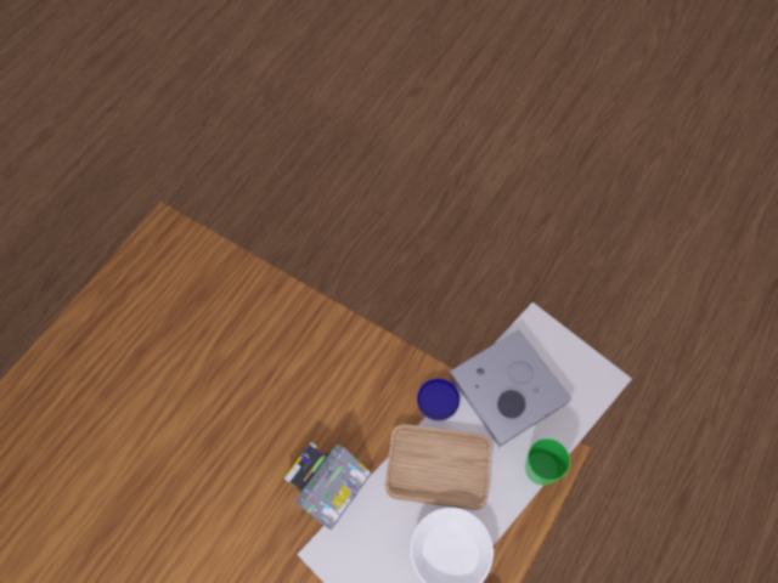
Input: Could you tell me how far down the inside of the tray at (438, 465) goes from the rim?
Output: around 0.5 inches
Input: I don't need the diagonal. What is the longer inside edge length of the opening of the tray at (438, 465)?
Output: around 5.8 inches
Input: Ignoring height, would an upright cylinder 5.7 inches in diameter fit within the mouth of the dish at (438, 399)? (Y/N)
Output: N
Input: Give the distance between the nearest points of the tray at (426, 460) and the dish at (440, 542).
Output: around 0.6 inches
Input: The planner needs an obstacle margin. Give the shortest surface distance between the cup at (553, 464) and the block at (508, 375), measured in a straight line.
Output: around 1.3 inches
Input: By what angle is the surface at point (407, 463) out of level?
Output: around 0 deg
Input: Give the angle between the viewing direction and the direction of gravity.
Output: around 26 deg
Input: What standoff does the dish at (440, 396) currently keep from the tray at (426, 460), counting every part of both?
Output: around 0.6 inches
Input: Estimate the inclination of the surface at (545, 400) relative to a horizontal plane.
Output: around 0 deg
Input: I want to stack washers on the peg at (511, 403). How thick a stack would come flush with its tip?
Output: around 0.3 inches
